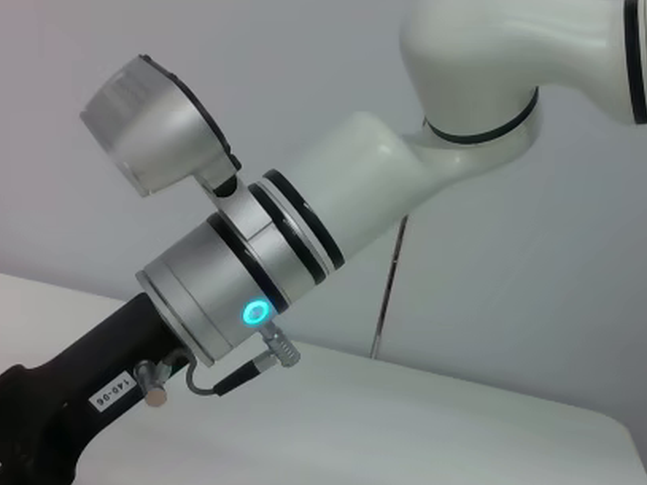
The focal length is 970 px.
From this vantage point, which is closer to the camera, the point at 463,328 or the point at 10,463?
the point at 10,463

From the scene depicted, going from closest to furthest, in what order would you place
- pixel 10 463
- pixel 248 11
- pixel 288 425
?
pixel 10 463 < pixel 288 425 < pixel 248 11

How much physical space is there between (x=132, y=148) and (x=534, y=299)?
479mm

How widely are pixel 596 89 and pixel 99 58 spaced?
492mm

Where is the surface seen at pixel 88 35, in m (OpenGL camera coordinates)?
(-0.190, 0.166, -0.801)

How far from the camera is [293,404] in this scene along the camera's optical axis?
69.4cm

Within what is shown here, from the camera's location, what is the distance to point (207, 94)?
800 millimetres

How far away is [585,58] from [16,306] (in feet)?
1.695

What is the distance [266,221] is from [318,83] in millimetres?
375

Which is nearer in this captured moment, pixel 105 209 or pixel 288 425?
pixel 288 425

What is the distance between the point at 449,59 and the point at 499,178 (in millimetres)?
378

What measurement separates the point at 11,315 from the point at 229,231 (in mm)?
379

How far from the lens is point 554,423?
2.489 ft

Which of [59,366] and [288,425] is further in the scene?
[288,425]

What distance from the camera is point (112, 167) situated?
32.31 inches

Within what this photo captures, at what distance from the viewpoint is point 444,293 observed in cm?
80.9

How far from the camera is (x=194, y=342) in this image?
431 millimetres

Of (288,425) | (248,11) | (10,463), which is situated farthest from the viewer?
(248,11)

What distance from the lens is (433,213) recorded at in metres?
0.798

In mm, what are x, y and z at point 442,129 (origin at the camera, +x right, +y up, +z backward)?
(55, 52, -447)

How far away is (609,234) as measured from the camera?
0.785m

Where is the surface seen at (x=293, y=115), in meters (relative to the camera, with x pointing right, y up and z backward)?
(-0.024, 0.103, -0.796)

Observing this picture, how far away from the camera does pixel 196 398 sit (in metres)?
0.671
